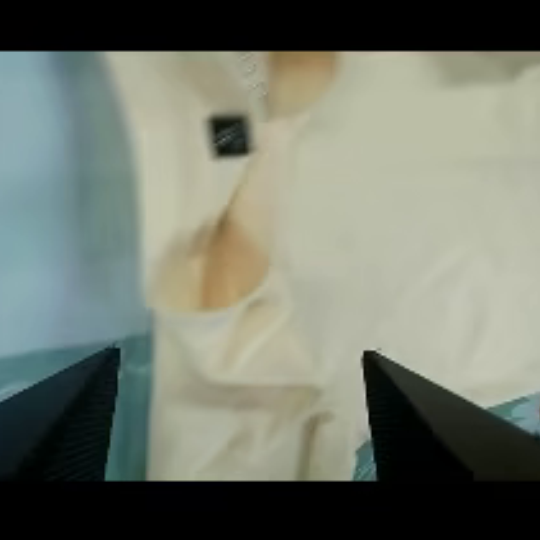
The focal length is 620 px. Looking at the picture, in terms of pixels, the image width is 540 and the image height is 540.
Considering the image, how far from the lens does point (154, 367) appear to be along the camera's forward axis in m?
0.292

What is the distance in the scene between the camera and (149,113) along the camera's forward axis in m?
0.250

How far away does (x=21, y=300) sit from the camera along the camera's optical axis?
0.807ft

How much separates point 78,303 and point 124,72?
0.097m

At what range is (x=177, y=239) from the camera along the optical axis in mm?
277

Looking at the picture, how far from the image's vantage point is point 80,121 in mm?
236

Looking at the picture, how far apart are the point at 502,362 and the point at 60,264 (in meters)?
0.343

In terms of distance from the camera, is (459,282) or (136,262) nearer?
(136,262)

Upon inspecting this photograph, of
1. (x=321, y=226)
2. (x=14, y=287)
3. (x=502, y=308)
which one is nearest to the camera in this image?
(x=14, y=287)

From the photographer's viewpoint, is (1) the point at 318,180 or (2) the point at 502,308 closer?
(1) the point at 318,180

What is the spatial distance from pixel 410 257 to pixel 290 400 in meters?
0.110

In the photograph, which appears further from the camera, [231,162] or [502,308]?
[502,308]

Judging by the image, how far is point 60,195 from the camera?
24.1 centimetres

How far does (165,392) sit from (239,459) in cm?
7.1

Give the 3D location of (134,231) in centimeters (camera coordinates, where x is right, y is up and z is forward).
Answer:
(-5.8, 1.7, 26.3)

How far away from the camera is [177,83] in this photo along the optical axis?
0.253m

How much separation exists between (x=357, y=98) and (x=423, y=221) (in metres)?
0.092

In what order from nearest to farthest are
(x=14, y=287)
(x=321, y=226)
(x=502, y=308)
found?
1. (x=14, y=287)
2. (x=321, y=226)
3. (x=502, y=308)

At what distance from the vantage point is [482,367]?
1.475 ft

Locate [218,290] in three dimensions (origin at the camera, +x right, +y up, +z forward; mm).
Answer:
(-25, -10, 298)

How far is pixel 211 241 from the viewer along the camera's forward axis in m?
0.287

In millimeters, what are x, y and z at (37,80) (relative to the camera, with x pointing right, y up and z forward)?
(-85, 69, 223)

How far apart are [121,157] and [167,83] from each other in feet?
0.117
